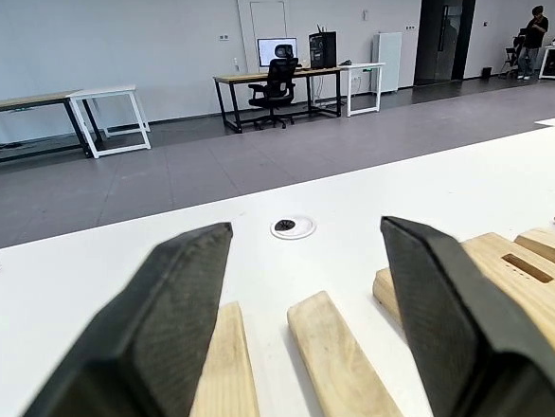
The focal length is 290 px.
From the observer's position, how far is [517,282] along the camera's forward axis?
22.3 centimetres

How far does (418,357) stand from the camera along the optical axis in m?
0.073

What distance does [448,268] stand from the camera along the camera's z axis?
6.1cm

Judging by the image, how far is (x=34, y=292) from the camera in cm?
31.5

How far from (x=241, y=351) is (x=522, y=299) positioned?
212 millimetres

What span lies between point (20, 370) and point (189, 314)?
10.74 inches

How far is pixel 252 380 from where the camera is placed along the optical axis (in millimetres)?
189

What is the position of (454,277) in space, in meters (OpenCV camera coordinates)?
(0.037, 0.015, 0.060)

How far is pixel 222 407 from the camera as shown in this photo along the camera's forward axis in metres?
0.174

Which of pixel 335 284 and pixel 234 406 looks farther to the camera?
pixel 335 284

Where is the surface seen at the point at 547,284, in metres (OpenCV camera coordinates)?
(0.213, 0.060, 0.217)

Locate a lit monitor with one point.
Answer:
(266, 48)

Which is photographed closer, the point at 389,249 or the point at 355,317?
the point at 389,249

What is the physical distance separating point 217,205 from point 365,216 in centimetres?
22.8

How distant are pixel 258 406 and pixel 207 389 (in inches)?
1.35

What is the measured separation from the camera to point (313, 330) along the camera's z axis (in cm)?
21.7

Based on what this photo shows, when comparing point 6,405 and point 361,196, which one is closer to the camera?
point 6,405

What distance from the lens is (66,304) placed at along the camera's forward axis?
0.970 ft
